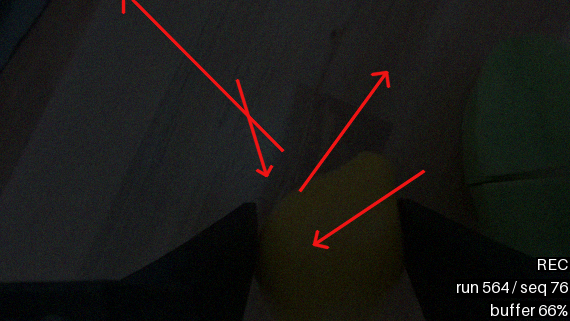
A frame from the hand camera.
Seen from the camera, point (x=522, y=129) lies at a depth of 9 cm.
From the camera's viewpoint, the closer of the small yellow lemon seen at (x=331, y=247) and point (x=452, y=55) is the small yellow lemon seen at (x=331, y=247).
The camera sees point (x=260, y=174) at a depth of 13 cm.
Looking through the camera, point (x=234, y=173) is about 13 cm away.
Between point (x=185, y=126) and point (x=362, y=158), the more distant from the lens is point (x=185, y=126).
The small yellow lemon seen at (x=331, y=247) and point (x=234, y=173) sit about 6 cm from each other.
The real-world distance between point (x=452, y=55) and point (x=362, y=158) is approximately 6 cm.
